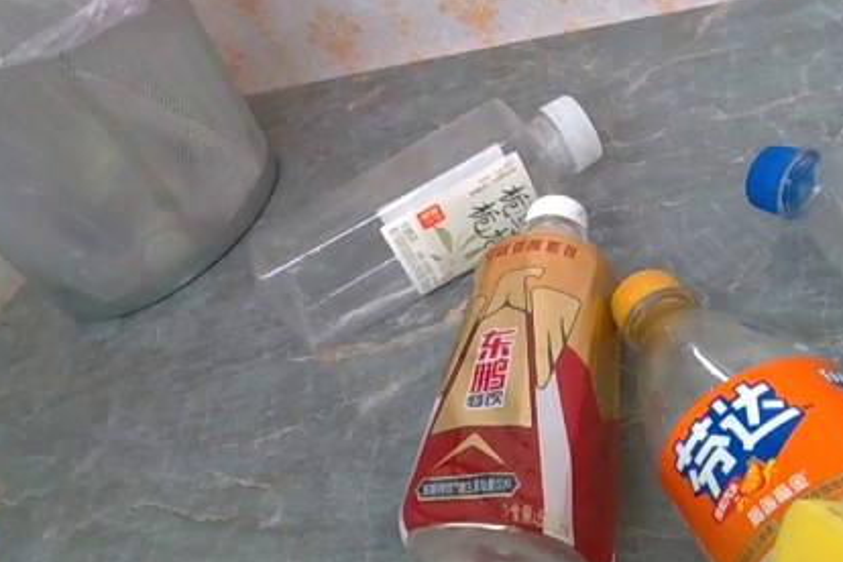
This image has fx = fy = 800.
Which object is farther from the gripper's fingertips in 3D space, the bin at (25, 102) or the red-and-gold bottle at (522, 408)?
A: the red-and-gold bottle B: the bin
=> B
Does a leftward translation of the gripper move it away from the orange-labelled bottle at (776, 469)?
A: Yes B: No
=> A
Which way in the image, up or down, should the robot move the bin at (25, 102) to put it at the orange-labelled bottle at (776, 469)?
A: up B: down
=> B
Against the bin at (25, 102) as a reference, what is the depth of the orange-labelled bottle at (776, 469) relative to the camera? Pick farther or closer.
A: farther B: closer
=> B
